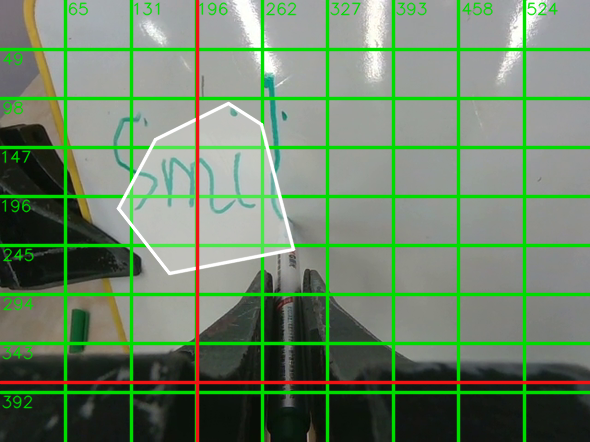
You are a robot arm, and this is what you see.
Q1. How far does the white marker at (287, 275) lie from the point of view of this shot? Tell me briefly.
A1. 142 millimetres, roughly.

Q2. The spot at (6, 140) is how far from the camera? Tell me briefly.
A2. Estimated at 258 millimetres.

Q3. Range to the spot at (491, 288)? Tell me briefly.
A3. Close to 195 millimetres.

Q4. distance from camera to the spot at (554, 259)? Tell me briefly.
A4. Roughly 177 millimetres.

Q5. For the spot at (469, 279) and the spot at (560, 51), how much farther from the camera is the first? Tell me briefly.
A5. Something like 53 millimetres.

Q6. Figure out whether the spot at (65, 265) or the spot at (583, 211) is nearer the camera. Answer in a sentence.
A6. That would be the spot at (583, 211).

